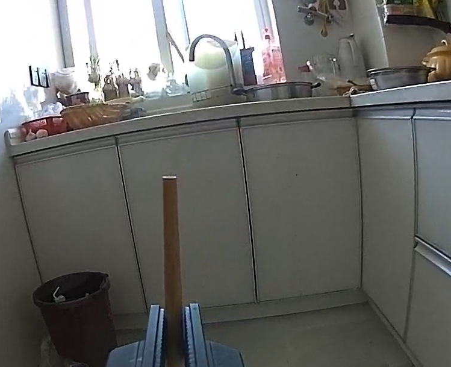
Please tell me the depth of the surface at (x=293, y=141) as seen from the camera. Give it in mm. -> About 1193 mm from the camera.
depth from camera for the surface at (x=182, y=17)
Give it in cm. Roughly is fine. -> Around 171 cm.
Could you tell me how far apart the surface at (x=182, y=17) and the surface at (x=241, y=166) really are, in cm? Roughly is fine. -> Around 96 cm, point to point.
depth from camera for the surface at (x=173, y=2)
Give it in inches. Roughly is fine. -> Depth: 67 in.
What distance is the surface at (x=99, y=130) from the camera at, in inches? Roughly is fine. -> The surface at (x=99, y=130) sits about 45 in away.
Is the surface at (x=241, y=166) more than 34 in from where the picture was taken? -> yes
